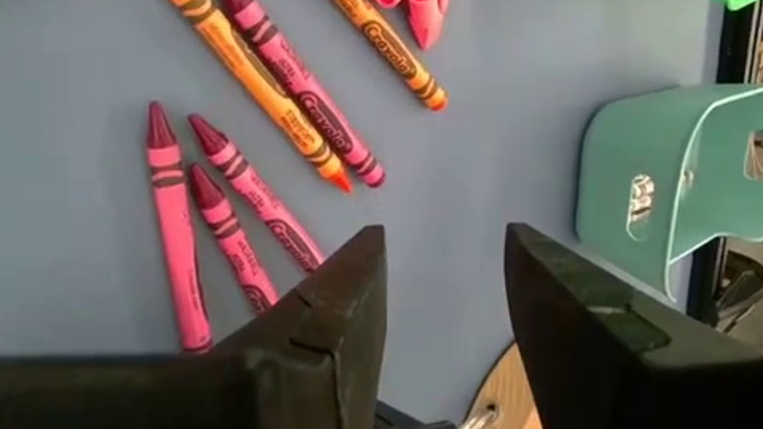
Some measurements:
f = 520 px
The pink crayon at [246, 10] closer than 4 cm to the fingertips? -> No
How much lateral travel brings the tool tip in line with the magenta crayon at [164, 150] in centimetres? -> 7.6 cm to the left
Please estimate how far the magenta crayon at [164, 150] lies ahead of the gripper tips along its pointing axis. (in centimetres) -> About 4.1 cm
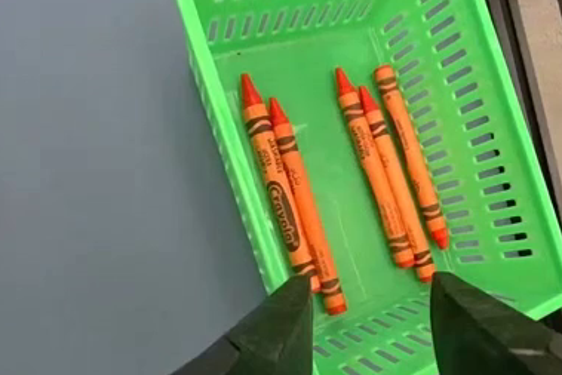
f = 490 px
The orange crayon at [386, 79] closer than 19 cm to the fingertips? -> Yes
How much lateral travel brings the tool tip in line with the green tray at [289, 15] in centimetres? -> 2.4 cm to the left
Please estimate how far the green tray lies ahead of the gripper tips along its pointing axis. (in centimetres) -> About 11.1 cm
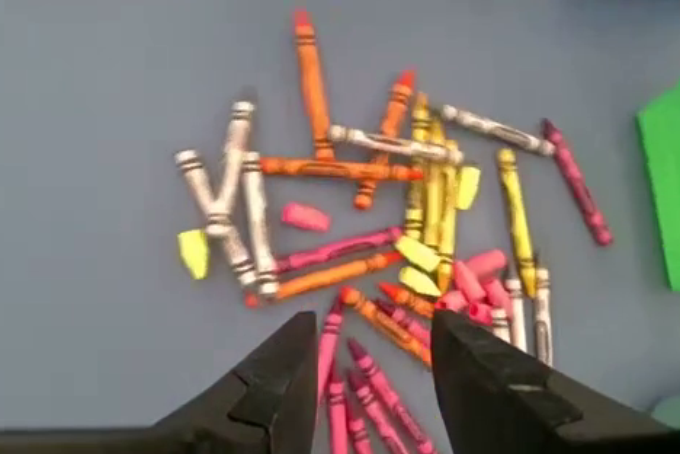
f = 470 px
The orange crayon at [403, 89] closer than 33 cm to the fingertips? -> Yes
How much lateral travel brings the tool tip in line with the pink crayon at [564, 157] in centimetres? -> 14.2 cm to the right
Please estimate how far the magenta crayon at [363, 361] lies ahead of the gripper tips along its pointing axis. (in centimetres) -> About 12.9 cm
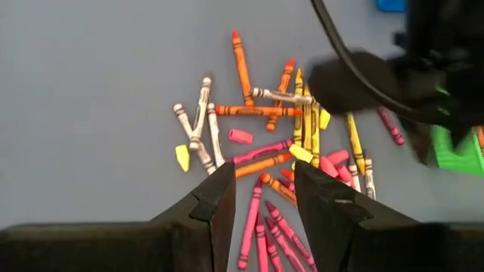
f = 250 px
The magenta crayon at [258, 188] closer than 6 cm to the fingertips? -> No
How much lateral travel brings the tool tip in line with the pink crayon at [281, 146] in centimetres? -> 3.3 cm to the right
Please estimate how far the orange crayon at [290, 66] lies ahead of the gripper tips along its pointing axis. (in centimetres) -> About 19.5 cm
